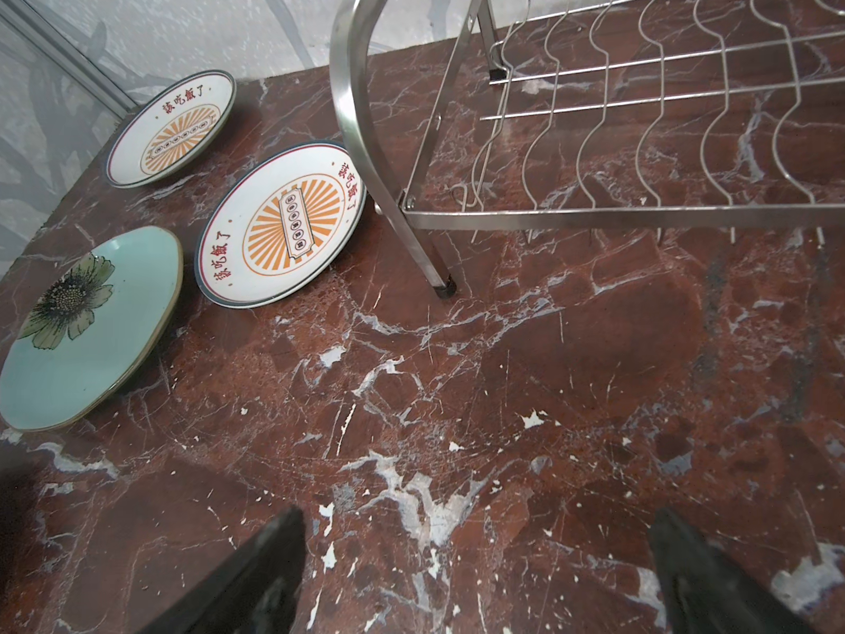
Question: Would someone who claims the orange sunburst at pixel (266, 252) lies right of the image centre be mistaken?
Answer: yes

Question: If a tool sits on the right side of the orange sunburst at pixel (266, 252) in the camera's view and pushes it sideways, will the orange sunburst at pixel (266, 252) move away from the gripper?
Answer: yes

